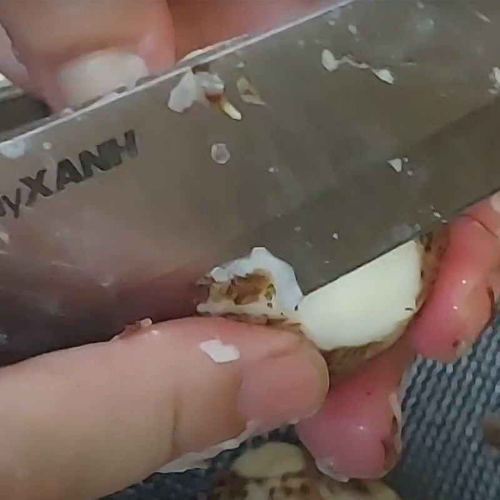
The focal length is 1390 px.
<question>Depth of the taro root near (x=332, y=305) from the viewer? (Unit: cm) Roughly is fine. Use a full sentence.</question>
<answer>The depth at the taro root near (x=332, y=305) is 26 centimeters.</answer>
